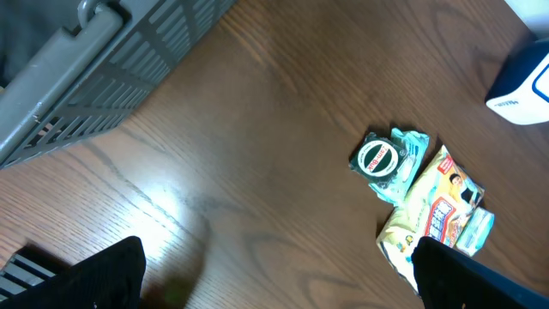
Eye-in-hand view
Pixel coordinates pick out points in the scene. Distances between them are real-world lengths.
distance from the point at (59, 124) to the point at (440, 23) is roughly 52 centimetres
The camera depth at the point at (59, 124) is 19 centimetres.
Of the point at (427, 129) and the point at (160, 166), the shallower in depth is the point at (160, 166).
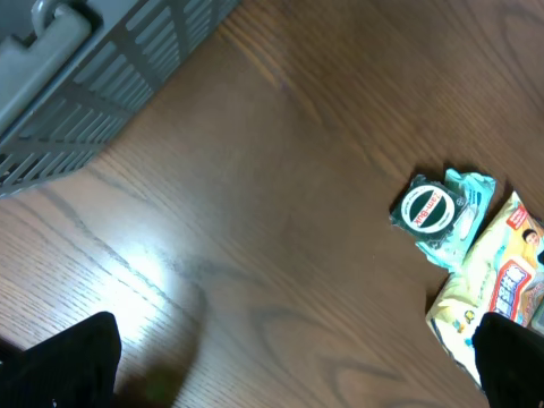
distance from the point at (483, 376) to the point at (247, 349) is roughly 37 centimetres
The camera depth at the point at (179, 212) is 41 centimetres.
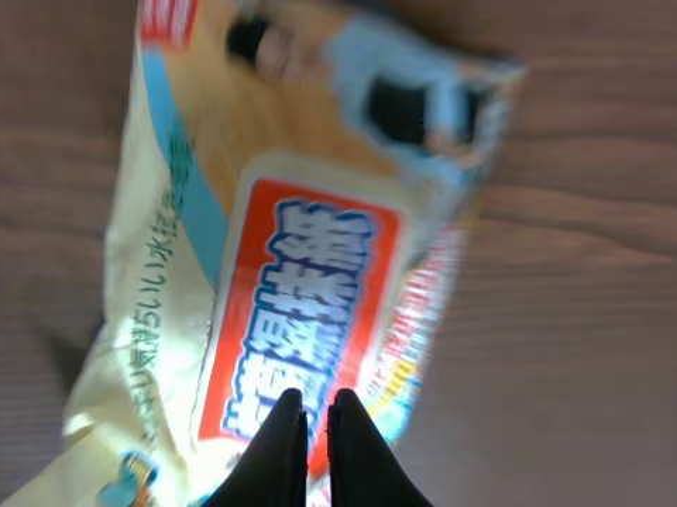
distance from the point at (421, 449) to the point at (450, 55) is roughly 15 centimetres
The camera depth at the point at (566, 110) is 18 centimetres.
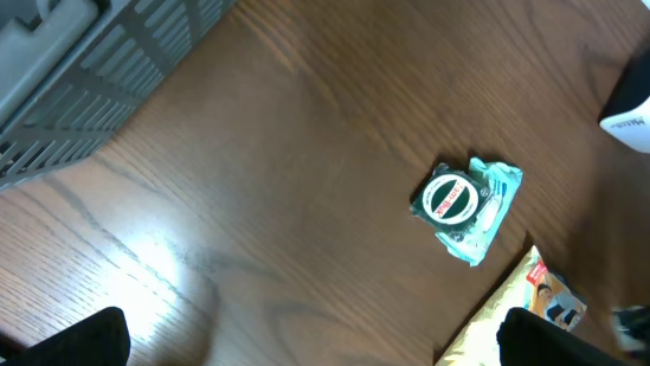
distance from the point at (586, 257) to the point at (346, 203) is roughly 34 centimetres
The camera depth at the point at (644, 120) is 45 centimetres.
